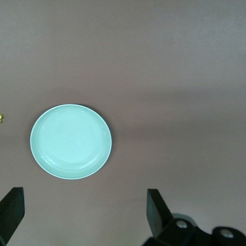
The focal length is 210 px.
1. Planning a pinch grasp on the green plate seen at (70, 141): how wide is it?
about 199 millimeters
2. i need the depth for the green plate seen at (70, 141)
about 531 millimeters
